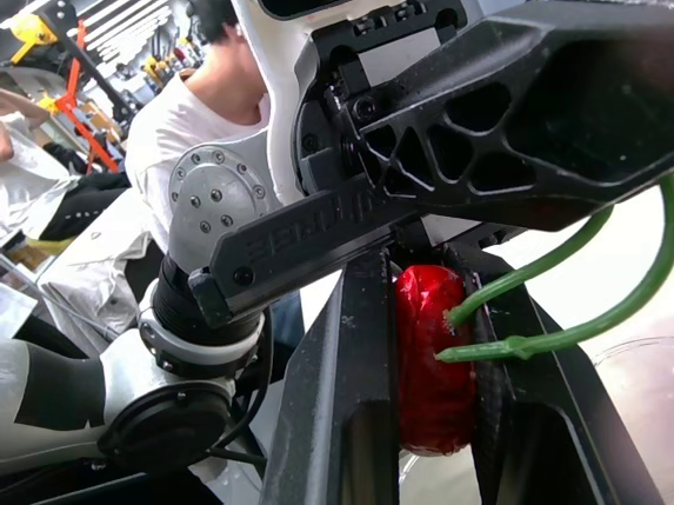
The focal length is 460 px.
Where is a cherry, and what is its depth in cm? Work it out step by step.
Position in the image: (432, 357)
Edge pixels: (432, 266), (439, 454)
Size in pixels = sqrt((439 - 432)^2 + (454 - 266)^2) = 188 px
True size ≈ 2.8 cm
Depth = focal length * true size / size in pixels = 460 * 2.8 / 188 = 6.9 cm
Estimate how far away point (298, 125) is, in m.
0.112
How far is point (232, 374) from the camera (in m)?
0.269
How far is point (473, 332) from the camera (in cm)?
6.9
